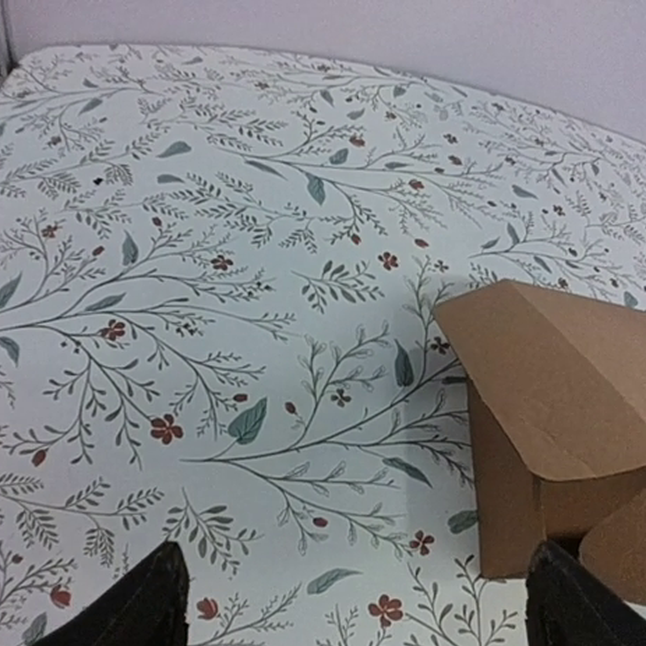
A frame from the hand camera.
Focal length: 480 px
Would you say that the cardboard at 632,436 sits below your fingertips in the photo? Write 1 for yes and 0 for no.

0

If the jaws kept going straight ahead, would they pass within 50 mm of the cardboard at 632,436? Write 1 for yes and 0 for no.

0

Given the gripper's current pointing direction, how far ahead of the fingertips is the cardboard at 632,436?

Around 79 mm

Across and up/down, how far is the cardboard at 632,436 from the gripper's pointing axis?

117 mm right; 29 mm down

